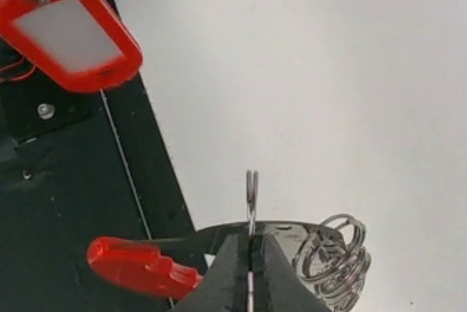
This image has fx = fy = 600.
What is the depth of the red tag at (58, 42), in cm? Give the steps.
True span ≈ 1.9 cm
Edge pixels: (33, 62), (107, 5)
Apparent span = √((107 − 33)² + (62 − 5)²) = 93 px
Distance from the camera = focal length × true span ÷ apparent span = 600 × 1.9 ÷ 93 = 12.3 cm
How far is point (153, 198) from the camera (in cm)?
48.3
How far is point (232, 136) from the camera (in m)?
0.493
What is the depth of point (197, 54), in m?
0.516
